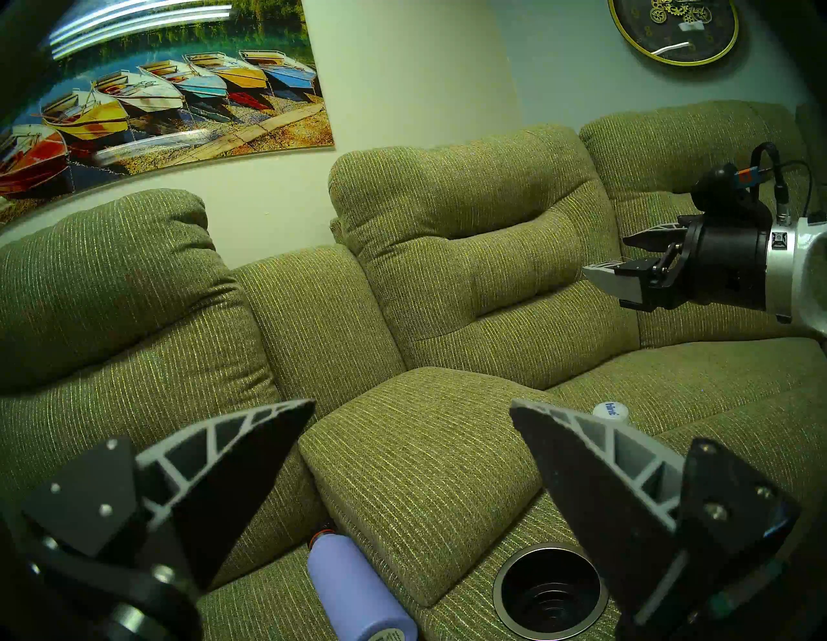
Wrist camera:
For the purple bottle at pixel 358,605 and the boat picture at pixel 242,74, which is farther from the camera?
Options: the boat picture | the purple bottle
the boat picture
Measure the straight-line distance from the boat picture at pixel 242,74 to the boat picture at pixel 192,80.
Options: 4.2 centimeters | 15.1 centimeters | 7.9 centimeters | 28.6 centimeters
15.1 centimeters
